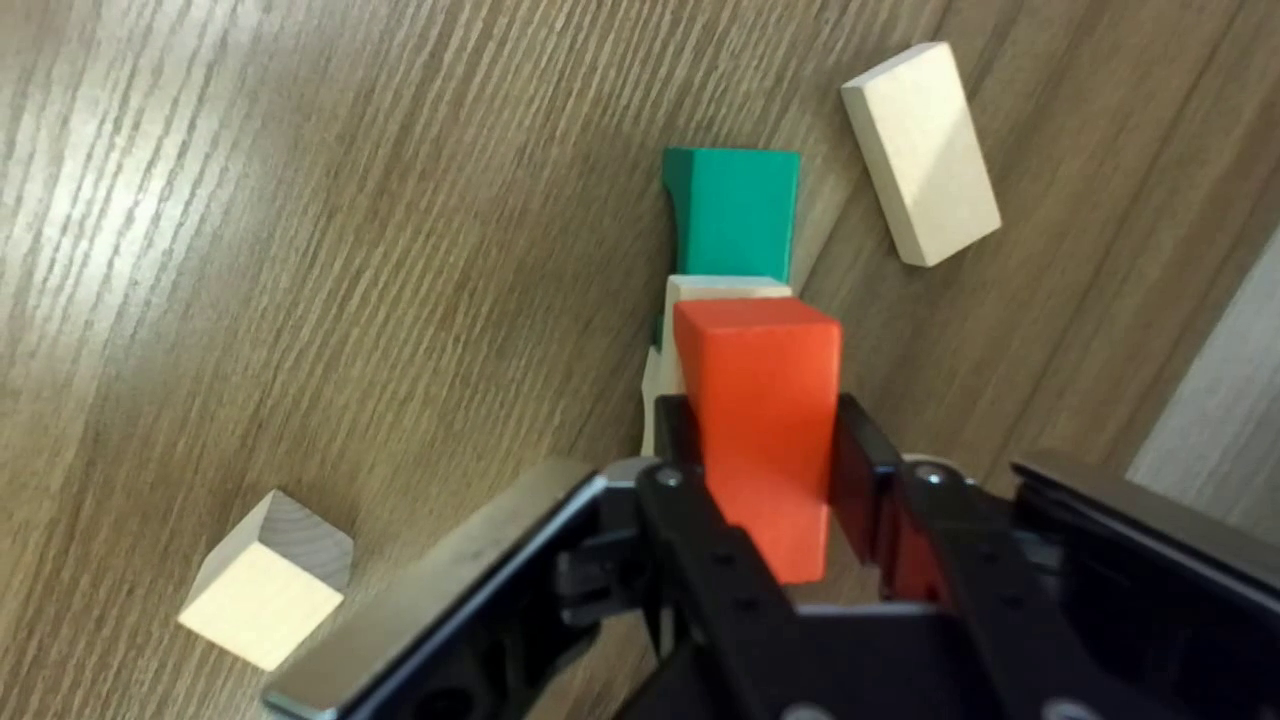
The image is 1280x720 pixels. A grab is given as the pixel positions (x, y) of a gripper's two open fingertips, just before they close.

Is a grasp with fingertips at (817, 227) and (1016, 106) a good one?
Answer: Yes

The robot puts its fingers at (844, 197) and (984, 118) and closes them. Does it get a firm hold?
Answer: Yes

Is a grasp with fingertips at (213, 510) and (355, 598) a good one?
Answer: Yes

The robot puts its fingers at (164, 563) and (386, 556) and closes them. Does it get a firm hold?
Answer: Yes

